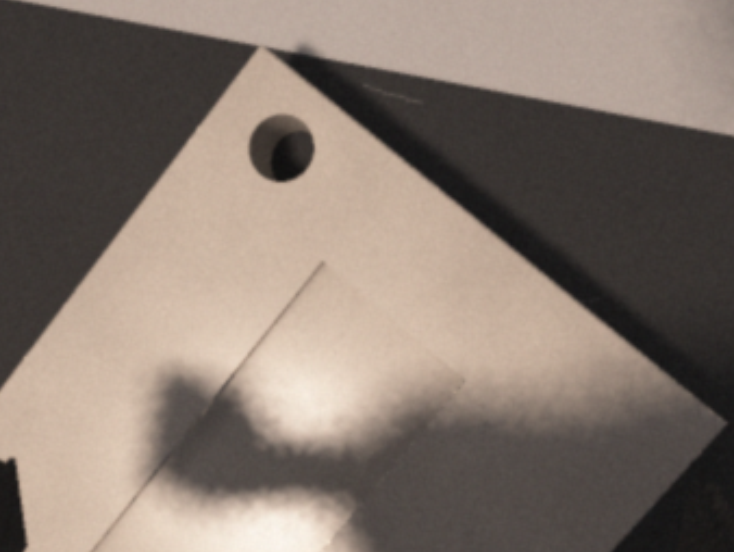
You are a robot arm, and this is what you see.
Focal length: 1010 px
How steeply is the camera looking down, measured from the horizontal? 82°
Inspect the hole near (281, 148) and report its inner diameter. 0.014 meters
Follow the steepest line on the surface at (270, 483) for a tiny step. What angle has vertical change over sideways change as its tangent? 0°
